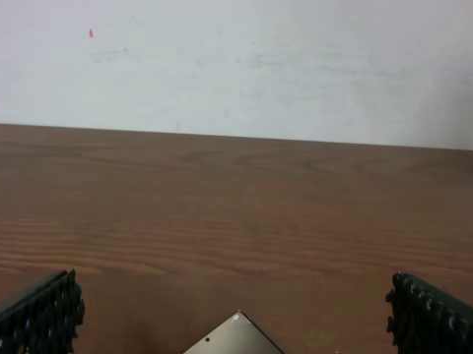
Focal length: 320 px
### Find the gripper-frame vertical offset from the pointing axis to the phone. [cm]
15.6 cm down.

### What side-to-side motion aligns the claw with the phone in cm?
0.3 cm to the left.

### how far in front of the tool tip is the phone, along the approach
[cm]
Approx. 10.1 cm.

